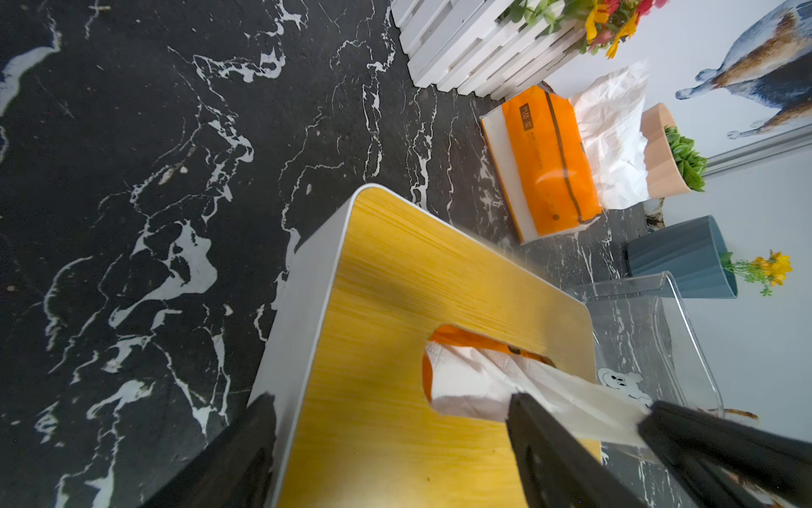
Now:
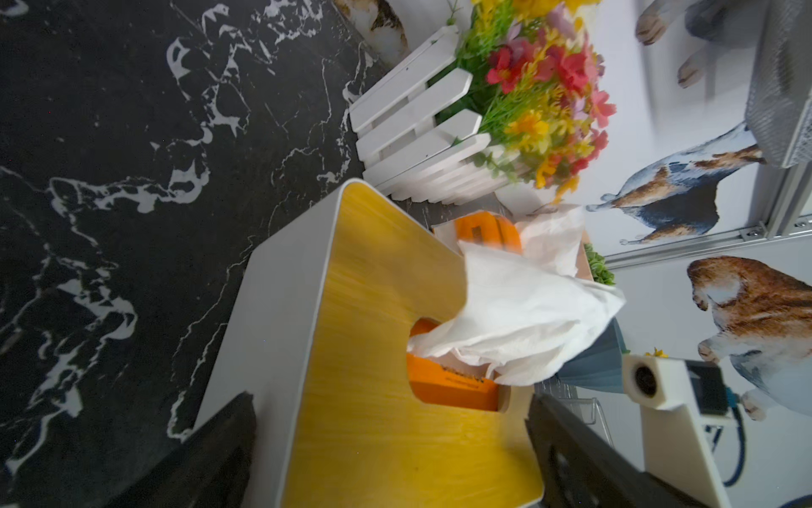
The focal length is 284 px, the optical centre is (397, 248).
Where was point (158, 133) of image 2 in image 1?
[247, 26]
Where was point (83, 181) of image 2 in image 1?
[210, 58]
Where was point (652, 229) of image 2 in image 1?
[776, 109]
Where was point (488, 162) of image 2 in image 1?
[526, 13]
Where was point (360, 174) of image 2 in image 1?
[406, 66]
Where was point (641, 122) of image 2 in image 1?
out of view
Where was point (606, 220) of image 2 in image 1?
[705, 109]
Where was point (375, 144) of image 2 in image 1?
[416, 31]
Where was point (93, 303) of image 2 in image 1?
[228, 136]
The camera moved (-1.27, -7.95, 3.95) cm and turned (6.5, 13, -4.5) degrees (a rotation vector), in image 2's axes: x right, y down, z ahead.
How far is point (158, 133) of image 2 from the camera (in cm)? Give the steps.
Same point in image 1: (247, 26)
Lens distortion: small, but non-square pixels can throw off triangulation
Depth by eye: about 15.4 cm
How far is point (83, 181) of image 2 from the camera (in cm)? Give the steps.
Same point in image 1: (210, 58)
Lens distortion: small, but non-square pixels can throw off triangulation
Depth by eye: about 12.7 cm
